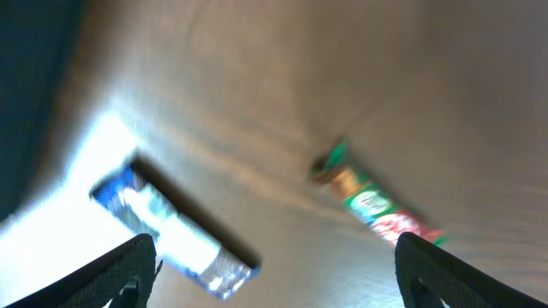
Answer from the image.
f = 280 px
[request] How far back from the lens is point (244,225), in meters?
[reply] 0.225 metres
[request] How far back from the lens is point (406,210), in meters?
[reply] 0.241 metres
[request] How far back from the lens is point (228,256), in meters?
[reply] 0.216 metres
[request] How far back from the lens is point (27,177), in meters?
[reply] 0.189 metres
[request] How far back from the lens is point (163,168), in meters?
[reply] 0.202 metres
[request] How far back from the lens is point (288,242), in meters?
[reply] 0.235 metres
